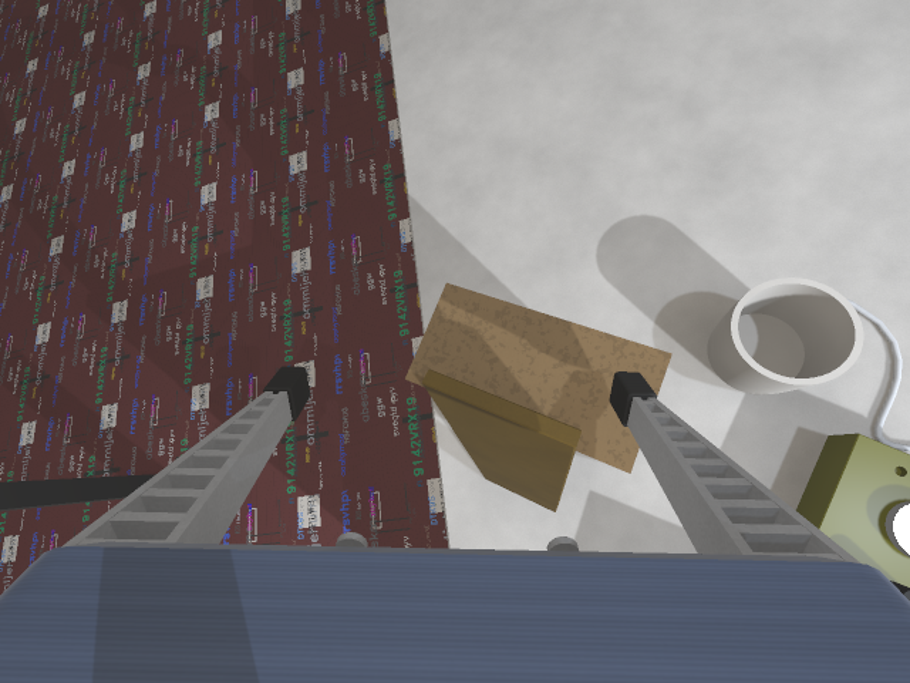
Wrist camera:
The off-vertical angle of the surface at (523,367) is 90°.
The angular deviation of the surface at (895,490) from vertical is 90°.
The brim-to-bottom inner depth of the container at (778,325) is 2 inches.
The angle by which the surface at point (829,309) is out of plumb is 0°.
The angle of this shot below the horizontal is 68°.
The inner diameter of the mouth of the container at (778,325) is 2 inches.
